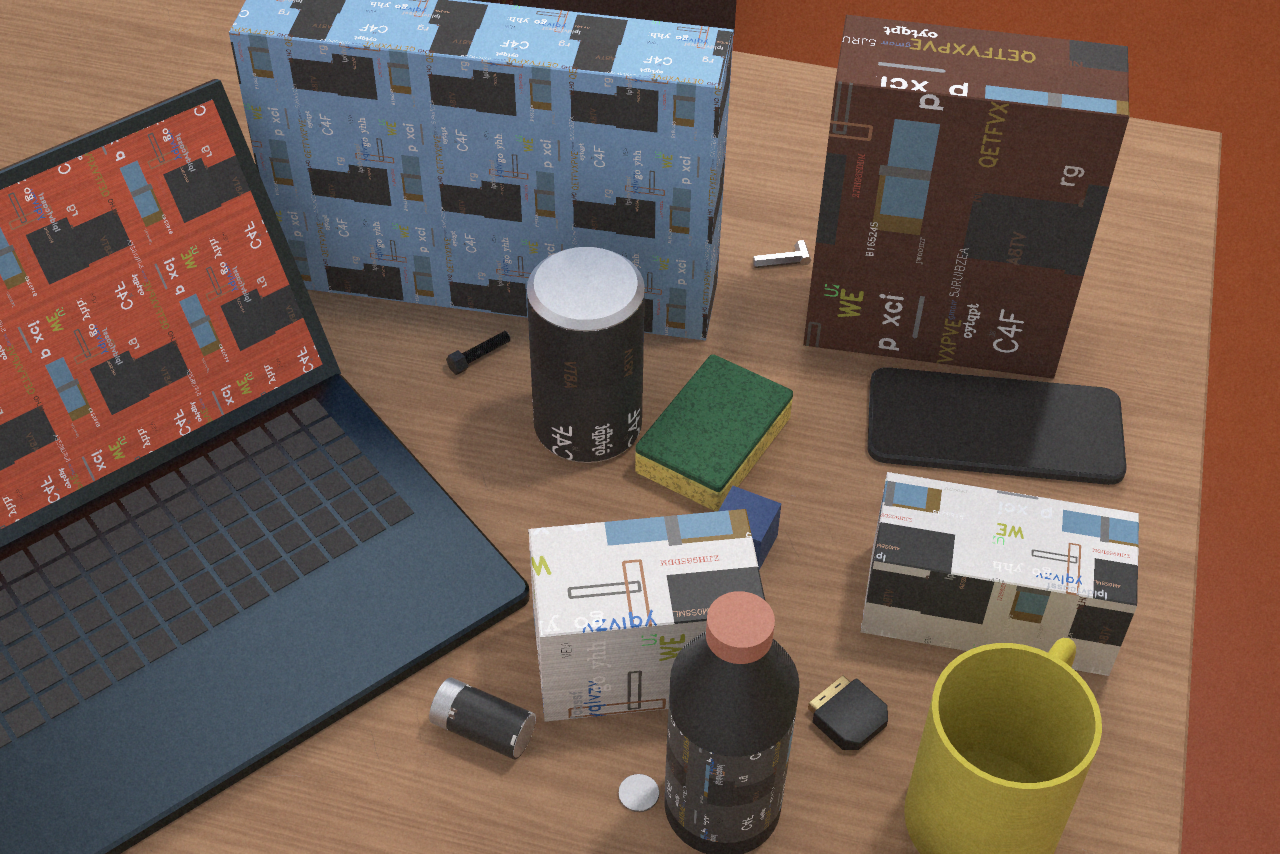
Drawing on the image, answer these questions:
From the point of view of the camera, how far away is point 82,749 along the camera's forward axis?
2.917ft

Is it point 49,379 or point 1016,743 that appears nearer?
point 1016,743

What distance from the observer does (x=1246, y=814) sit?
5.693ft

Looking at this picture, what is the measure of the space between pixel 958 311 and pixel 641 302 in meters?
0.216

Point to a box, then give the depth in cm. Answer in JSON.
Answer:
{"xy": [962, 192], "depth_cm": 98.3}

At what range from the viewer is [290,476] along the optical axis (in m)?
1.008

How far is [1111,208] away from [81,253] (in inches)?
26.71

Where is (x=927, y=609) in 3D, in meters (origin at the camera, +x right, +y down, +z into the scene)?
(0.155, 0.098, 0.927)

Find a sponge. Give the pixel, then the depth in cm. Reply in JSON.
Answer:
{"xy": [713, 431], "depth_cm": 101.8}

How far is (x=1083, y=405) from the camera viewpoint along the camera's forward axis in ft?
3.471

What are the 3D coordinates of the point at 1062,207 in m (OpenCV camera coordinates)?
(0.240, -0.125, 0.979)

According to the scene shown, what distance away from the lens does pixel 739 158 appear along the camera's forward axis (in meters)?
1.218

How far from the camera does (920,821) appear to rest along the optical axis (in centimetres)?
85.4

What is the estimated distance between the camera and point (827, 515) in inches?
39.76

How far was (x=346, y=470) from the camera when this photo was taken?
1.011 meters

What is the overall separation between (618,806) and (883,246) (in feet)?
1.206

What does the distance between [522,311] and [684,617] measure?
314 millimetres

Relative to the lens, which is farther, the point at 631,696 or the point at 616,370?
the point at 616,370

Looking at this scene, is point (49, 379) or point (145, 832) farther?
point (49, 379)
